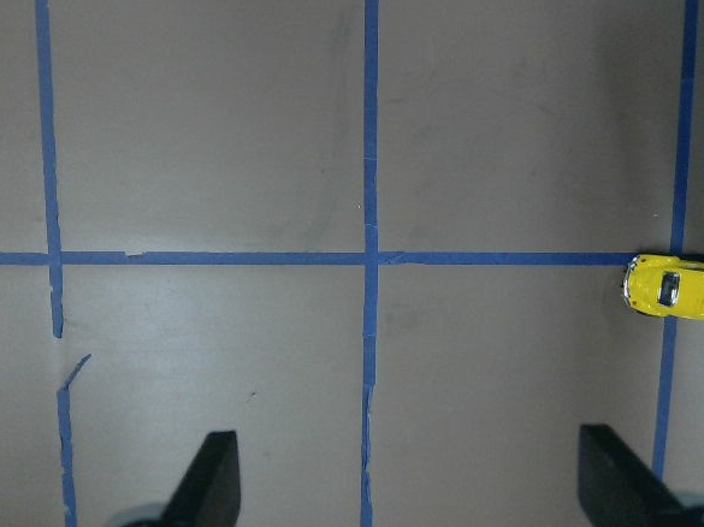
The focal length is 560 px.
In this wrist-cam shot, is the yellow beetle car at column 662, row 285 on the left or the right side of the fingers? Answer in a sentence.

With the gripper as reference, the yellow beetle car at column 662, row 285 sits to the right.

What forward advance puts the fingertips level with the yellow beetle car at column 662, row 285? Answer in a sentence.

Measured along the approach axis, the fingertips are short of the yellow beetle car at column 662, row 285 by 0.263 m.

